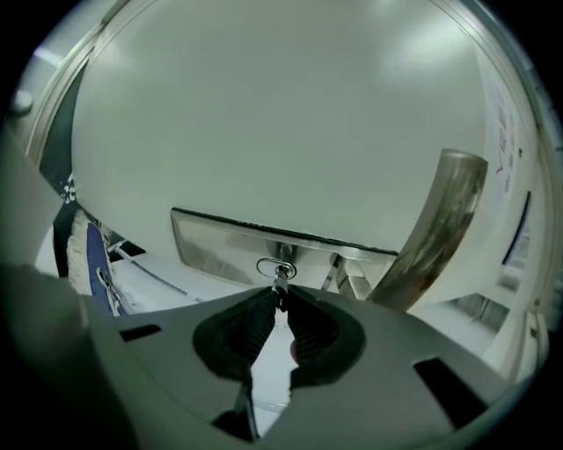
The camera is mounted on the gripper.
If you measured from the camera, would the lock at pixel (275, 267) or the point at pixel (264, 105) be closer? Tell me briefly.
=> The point at pixel (264, 105), by the look of it.
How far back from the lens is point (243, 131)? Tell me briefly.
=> Approximately 9.8 cm.
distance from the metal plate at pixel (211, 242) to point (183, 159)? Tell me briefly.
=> 9.4 cm
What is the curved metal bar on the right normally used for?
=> It looks like a handle, which is gripped to pull or push something open or closed.
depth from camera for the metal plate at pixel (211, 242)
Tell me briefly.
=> That's 14.1 cm.
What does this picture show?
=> A wide-angle wrist-camera view shows a gripper with dark fingertips holding something small and metallic in front of a shiny metal plate and a curved metal handle on a pale surface.
